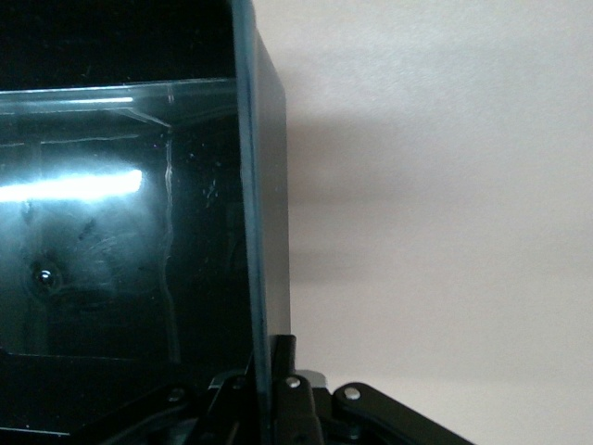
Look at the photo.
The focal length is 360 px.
The spot at pixel (282,405) vs the spot at pixel (173,120), which is nearer the lens?
=> spot at pixel (282,405)
How far away does the spot at pixel (245,32) sit from the point where this was shot, in millimeters?
=> 80
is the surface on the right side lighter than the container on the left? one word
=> Yes
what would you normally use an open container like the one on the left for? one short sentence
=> It's normally used for holding or storing things.
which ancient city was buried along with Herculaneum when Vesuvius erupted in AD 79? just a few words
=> Pompeii
How far is the spot at pixel (504,361) from where the picture was taken, in millimeters?
=> 291
In this photo, does the thin wall at (248,185) lie less than 38 millimeters from the point the shot was taken from? Reply YES or NO.
=> NO
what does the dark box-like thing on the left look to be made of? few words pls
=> Shiny dark plastic
